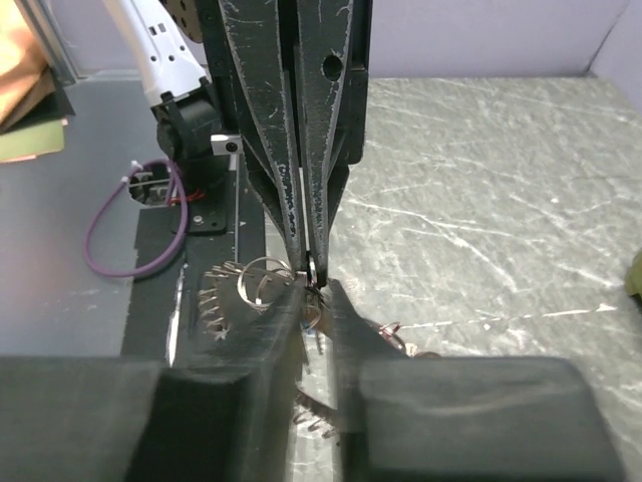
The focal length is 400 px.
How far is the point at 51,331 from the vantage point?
42.6 centimetres

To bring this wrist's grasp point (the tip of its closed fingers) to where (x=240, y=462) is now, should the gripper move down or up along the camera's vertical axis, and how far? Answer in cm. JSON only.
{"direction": "down", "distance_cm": 2.0}

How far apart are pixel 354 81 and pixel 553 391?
0.164 m

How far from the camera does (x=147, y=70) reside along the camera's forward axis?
42.0 centimetres

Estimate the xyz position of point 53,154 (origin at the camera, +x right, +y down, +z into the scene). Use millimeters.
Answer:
(-410, -127, 583)

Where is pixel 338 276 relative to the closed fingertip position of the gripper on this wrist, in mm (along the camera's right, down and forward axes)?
(18, 28, 342)

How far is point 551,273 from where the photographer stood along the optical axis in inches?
20.19

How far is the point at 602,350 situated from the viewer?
453mm

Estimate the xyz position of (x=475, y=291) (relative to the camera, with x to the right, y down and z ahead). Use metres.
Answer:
(0.184, 0.065, 0.490)

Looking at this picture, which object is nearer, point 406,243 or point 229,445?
point 229,445

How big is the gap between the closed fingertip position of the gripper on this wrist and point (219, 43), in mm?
107

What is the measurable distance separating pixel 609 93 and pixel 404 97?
0.421 metres

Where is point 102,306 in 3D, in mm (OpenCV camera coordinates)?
(-257, 77, 446)

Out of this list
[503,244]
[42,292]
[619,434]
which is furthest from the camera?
[503,244]

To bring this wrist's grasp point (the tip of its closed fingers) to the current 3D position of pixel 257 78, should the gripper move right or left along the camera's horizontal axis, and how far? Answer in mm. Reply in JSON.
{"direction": "left", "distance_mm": 21}

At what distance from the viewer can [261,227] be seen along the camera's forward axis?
0.530 m

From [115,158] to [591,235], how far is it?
0.702 metres

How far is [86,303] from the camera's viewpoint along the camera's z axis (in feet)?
1.467

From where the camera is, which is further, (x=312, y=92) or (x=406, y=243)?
(x=406, y=243)

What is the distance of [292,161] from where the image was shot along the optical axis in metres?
0.148

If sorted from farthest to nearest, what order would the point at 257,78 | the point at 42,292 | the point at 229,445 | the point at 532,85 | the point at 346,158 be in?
1. the point at 532,85
2. the point at 42,292
3. the point at 346,158
4. the point at 257,78
5. the point at 229,445

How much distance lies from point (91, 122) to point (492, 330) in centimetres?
66.6

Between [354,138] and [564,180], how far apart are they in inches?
21.97

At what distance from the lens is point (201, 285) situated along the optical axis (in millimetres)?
470

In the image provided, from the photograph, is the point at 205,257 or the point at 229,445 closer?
the point at 229,445

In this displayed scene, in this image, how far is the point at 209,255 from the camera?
1.629 ft

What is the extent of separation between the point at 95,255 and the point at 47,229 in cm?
8.3
